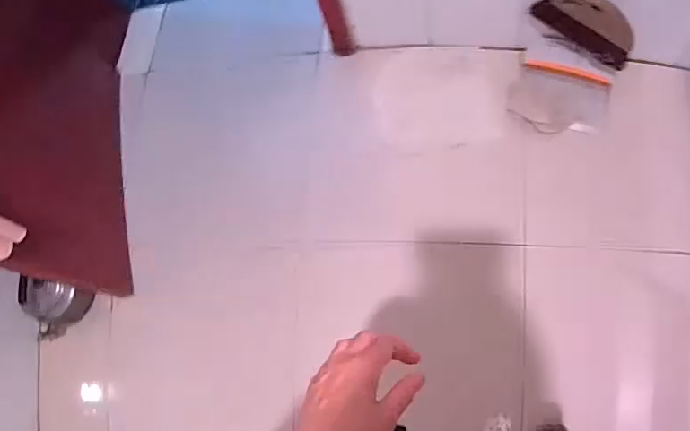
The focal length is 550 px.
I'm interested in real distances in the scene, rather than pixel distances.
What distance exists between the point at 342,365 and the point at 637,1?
1352mm

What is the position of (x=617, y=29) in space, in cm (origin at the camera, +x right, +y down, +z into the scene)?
(62.6, -48.9, 118.0)

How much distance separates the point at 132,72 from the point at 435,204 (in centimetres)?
108.9

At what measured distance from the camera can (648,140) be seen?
4.474ft

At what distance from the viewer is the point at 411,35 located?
1527mm

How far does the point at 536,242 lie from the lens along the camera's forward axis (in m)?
1.351

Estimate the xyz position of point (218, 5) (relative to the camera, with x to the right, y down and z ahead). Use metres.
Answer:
(-0.448, -0.733, 1.769)

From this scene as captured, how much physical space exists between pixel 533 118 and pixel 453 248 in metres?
0.414

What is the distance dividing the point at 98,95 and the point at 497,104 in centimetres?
121.2

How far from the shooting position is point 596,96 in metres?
1.406

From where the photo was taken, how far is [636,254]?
1305 mm

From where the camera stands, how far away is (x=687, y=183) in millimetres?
1311

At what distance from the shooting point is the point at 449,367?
1335mm

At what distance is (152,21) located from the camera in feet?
5.902

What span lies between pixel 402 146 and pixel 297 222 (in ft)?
1.127

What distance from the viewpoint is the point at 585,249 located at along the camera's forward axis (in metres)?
1.332

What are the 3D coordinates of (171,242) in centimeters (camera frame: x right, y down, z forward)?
(-50.6, 6.1, 156.1)

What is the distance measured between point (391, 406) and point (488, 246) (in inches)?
40.15
